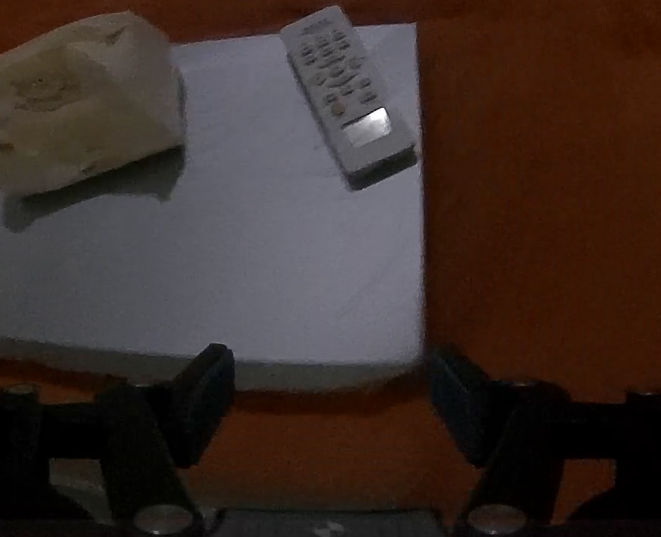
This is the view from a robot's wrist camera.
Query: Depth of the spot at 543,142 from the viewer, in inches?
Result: 14.3 inches
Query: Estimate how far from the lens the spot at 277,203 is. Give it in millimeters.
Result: 352 millimeters
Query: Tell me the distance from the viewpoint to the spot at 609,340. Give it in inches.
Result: 12.3 inches
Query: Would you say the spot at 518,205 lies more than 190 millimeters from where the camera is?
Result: yes
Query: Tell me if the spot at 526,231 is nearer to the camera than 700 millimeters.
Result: yes
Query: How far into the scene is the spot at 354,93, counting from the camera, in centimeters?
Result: 35.5 centimeters
